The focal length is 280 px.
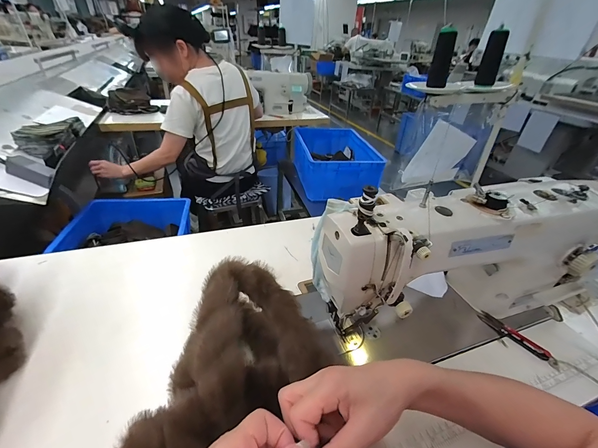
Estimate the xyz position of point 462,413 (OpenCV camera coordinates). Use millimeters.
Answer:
(167, 194, 283)

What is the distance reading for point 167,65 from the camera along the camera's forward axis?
1.013 m

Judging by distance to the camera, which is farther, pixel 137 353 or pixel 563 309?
pixel 563 309

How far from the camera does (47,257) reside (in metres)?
0.531

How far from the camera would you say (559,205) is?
1.342 ft

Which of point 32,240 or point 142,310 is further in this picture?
point 32,240

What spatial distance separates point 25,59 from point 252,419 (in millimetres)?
2413

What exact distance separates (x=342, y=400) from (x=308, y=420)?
0.034m

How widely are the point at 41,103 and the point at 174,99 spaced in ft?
3.399

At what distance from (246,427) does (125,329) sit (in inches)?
13.70

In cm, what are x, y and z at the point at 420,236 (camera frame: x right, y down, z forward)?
(14.1, 1.5, 32.0)

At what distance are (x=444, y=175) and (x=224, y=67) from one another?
3.050ft

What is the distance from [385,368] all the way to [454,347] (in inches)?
13.86

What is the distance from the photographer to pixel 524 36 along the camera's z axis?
25.07 inches

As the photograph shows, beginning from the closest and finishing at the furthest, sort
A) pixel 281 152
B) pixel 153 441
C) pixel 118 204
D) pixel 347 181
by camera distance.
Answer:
pixel 153 441 < pixel 118 204 < pixel 347 181 < pixel 281 152

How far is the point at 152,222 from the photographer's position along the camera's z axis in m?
1.140

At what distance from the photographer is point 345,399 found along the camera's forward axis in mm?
246

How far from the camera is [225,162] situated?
1215 millimetres

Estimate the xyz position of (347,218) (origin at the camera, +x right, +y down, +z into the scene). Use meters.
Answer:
(0.058, -0.006, 0.328)

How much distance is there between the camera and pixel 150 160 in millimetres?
1078

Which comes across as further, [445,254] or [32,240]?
[32,240]

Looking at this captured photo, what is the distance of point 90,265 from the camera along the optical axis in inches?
21.16

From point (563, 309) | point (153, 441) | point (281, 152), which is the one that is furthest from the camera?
point (281, 152)
